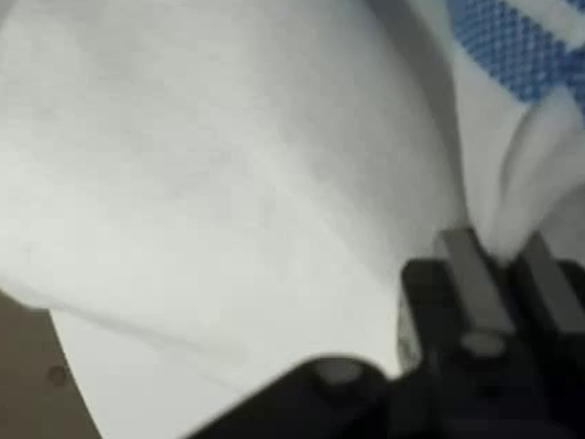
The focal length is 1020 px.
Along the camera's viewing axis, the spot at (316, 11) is 17.8 centimetres out.
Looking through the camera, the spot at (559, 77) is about 16.5 centimetres away.
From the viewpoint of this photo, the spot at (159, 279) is 19.2 centimetres away.
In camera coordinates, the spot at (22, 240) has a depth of 19.5 centimetres.
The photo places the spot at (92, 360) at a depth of 55.2 centimetres.
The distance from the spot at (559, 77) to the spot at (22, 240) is 10.3 centimetres.
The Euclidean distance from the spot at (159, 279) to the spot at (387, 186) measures 4.8 centimetres.
